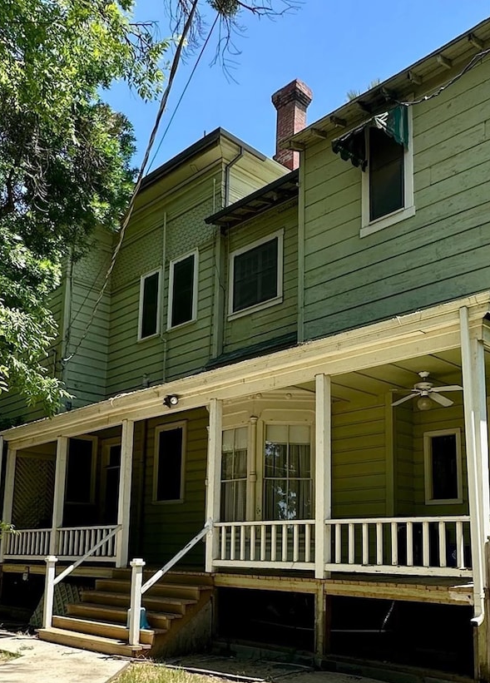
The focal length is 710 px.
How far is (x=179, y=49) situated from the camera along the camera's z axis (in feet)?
24.1

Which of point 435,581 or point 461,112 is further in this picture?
point 461,112

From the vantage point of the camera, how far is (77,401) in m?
15.8

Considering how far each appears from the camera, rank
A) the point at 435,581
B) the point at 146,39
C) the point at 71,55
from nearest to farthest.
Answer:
the point at 435,581 → the point at 71,55 → the point at 146,39

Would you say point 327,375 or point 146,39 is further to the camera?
point 146,39

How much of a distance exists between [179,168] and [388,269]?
6410 millimetres

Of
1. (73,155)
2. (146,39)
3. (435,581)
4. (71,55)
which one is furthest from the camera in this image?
(73,155)

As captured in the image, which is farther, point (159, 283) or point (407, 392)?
point (159, 283)

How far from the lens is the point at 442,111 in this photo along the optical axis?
9454 millimetres

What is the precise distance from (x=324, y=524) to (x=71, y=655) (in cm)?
337

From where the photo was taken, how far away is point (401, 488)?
9616 mm

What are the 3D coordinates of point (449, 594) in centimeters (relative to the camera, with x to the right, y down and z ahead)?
(185, 228, 642)

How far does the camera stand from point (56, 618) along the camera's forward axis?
997 cm

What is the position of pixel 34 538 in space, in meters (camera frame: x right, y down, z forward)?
(-3.94, 3.69, 13.27)

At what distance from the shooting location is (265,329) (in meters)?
12.4

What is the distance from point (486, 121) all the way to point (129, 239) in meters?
9.44

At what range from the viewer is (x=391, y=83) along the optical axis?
989cm

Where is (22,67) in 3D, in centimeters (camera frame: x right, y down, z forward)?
(-283, -349, 895)

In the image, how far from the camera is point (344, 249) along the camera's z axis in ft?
34.3

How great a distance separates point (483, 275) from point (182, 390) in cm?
439

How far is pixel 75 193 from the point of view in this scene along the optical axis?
13.8m

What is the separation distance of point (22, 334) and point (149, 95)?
13.2 ft

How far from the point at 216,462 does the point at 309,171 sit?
490cm
